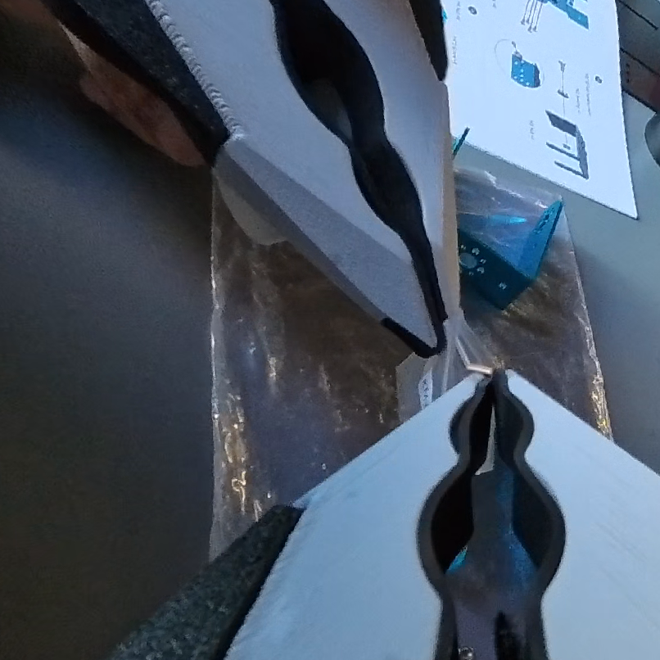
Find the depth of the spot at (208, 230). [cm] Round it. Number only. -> 27
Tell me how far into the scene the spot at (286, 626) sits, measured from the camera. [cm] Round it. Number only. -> 8
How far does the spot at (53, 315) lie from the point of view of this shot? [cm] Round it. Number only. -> 23
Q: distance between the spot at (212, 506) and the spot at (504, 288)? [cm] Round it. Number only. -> 15
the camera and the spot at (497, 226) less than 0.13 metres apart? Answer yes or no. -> No
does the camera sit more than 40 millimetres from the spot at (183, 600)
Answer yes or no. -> Yes
